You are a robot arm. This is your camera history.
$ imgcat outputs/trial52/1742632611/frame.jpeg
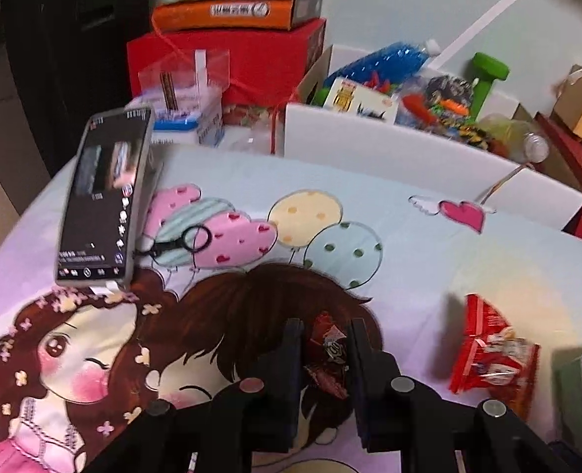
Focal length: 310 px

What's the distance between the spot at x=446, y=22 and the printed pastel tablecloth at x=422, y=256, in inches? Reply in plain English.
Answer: Straight-line distance, the spot at x=446, y=22 to the printed pastel tablecloth at x=422, y=256: 18.9 inches.
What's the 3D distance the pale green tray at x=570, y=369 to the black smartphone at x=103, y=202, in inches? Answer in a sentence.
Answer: The distance separating the pale green tray at x=570, y=369 and the black smartphone at x=103, y=202 is roughly 15.5 inches.
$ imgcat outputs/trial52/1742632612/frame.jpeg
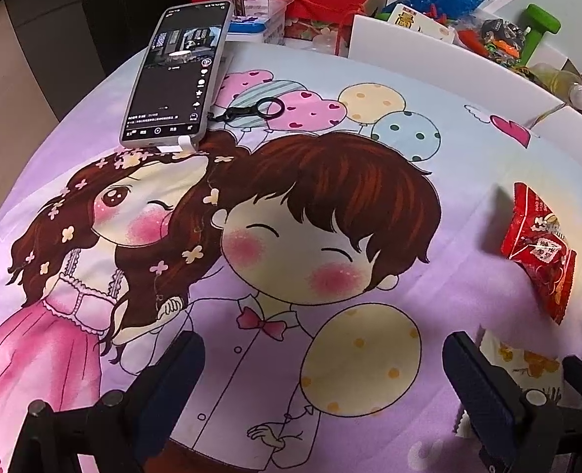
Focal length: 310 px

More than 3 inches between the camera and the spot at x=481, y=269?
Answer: yes
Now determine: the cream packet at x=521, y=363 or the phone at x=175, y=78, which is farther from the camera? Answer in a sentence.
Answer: Of the cream packet at x=521, y=363 and the phone at x=175, y=78, the more distant from the viewpoint is the phone.
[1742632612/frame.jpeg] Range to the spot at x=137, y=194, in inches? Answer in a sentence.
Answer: By my estimate, the spot at x=137, y=194 is 7.5 inches from the camera.
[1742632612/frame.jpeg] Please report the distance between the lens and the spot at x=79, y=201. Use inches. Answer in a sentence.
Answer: Along the camera's viewing axis, the spot at x=79, y=201 is 7.5 inches out.
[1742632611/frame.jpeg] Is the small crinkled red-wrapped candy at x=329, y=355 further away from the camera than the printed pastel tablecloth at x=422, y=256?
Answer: no
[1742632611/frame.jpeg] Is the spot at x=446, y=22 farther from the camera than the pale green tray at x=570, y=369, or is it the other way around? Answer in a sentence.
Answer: Of the two, the spot at x=446, y=22 and the pale green tray at x=570, y=369, the farther is the spot at x=446, y=22.
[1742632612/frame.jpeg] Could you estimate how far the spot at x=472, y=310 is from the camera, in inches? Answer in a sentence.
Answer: The spot at x=472, y=310 sits 6.2 inches from the camera.
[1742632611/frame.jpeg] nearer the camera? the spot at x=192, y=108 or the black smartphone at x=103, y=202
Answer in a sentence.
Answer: In the comparison between the spot at x=192, y=108 and the black smartphone at x=103, y=202, the closer to the camera is the black smartphone at x=103, y=202.
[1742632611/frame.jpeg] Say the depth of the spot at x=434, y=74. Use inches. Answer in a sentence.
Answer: In camera coordinates, the spot at x=434, y=74 has a depth of 18.4 inches.
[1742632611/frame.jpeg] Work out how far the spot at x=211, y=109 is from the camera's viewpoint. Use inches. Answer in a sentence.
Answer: Along the camera's viewing axis, the spot at x=211, y=109 is 15.3 inches out.
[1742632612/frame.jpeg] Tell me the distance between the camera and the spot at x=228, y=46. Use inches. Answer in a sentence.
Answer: By my estimate, the spot at x=228, y=46 is 11.9 inches from the camera.
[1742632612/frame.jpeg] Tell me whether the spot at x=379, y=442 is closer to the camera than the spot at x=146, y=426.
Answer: no
